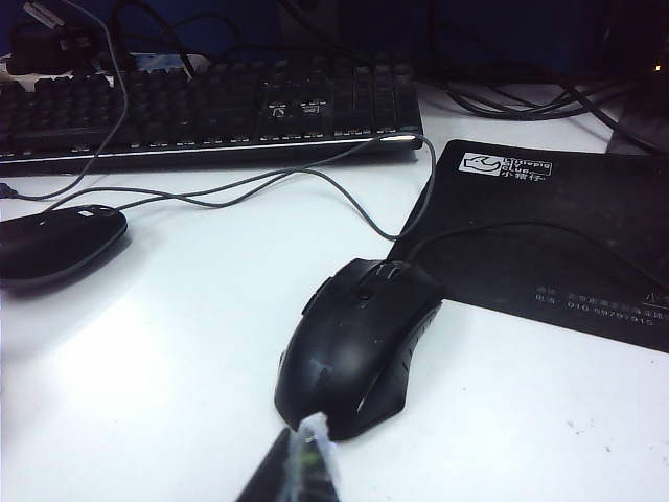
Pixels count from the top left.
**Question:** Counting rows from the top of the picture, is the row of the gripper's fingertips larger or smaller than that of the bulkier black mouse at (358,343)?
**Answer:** Larger

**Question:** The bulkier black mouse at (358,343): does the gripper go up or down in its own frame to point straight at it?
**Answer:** Down

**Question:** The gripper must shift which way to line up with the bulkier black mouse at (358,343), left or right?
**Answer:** Right

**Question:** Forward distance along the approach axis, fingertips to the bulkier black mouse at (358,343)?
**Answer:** Roughly 4.1 in

